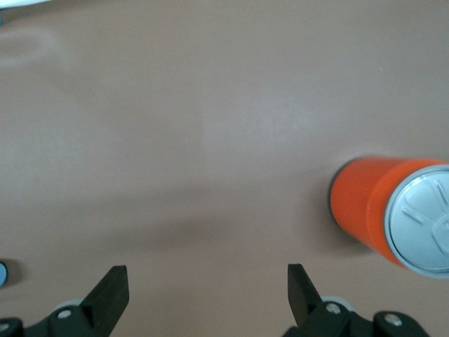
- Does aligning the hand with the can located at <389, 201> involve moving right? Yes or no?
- Yes.
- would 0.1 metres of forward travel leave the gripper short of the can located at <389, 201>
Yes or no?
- Yes.
